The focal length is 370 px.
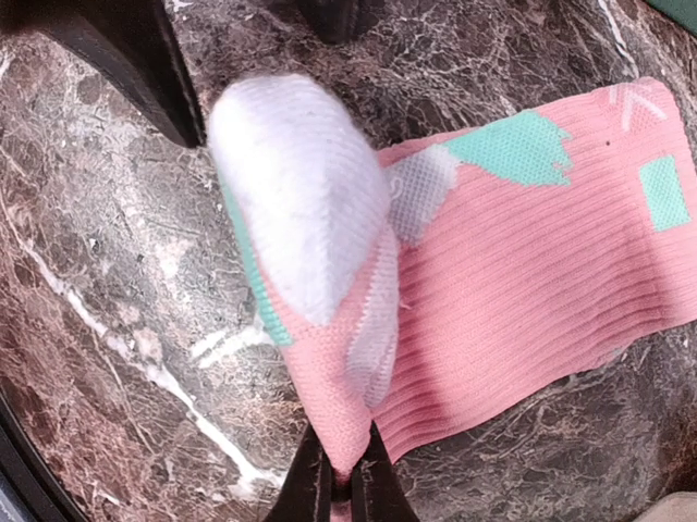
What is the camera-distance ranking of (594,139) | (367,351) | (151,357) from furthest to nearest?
(151,357), (594,139), (367,351)

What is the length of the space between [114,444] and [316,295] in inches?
5.06

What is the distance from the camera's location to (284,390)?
122mm

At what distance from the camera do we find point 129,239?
122 millimetres

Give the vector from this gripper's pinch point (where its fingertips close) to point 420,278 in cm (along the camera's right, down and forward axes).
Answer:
(2.3, -4.7, 1.2)

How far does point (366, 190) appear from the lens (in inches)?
2.44

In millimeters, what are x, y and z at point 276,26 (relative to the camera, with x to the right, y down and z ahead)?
(-24, -89, 122)

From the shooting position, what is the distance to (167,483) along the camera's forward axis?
0.402 ft

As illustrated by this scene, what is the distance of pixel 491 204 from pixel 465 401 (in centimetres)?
6.1

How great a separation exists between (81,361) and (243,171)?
0.12m

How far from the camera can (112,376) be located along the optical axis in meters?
0.12

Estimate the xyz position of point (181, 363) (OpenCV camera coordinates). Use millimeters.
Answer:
(-56, 37, 122)

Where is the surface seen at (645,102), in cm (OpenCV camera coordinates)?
(10.3, -5.3, 8.7)

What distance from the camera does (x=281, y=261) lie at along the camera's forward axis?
0.06 meters

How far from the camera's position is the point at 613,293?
10.1 centimetres

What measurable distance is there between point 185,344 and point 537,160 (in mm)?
133

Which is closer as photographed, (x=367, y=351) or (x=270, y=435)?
(x=367, y=351)

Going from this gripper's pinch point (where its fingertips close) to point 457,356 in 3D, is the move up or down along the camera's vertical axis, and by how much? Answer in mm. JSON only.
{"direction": "up", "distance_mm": 24}

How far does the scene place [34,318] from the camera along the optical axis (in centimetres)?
12.3

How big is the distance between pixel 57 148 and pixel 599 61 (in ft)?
0.78

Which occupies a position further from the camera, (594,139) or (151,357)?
(151,357)

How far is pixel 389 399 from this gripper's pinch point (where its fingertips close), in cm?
2.2

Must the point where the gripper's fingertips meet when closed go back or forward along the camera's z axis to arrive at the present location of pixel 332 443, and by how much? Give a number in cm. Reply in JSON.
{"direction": "back", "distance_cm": 2.4}

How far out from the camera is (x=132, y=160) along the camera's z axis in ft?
0.40

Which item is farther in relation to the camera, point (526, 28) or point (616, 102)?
point (526, 28)

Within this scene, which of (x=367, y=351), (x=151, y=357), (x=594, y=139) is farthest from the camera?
(x=151, y=357)

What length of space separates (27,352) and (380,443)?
154 mm
